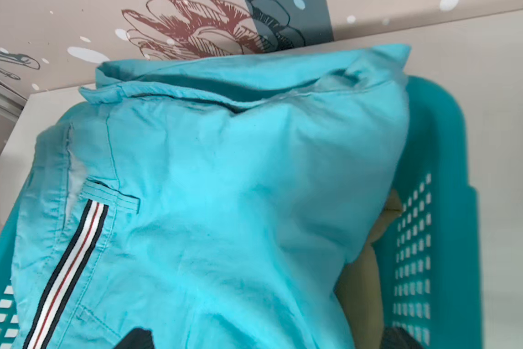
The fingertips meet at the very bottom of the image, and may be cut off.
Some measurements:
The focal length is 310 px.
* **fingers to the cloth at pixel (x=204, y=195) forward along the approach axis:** 10.6cm
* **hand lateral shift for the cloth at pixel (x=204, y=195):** 3.9cm left
